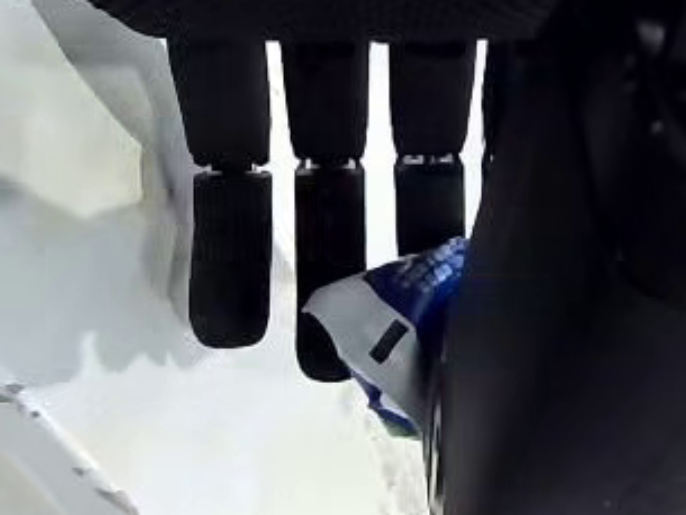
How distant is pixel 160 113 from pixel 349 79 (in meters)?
0.068

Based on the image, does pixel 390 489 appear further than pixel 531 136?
Yes

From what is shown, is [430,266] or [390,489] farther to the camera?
[390,489]

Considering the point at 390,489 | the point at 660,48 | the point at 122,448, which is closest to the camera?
the point at 660,48

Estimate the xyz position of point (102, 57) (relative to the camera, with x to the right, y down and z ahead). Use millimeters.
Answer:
(-55, -47, 168)

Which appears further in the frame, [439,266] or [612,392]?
[439,266]

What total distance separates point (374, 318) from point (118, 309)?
71 millimetres

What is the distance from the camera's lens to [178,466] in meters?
0.175

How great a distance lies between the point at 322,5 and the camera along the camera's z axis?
6.9cm

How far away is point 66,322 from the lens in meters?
0.154

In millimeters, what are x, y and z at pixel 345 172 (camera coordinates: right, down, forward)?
(1, -18, 144)

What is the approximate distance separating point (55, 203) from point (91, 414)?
46 millimetres

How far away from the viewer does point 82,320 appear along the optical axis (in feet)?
0.516

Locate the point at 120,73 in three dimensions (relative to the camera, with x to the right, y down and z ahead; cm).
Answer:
(-5.2, -4.4, 17.1)

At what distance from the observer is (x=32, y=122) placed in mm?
153

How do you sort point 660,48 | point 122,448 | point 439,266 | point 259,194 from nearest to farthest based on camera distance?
point 660,48
point 439,266
point 259,194
point 122,448

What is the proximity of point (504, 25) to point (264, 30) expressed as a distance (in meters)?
0.027

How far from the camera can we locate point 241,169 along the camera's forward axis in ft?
0.458

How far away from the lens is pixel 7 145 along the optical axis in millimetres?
149

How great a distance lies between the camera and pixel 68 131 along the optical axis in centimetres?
15.9

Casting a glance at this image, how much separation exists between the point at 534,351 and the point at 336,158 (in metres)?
0.088

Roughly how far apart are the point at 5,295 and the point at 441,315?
8.9cm

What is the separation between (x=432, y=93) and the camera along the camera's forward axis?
0.126m
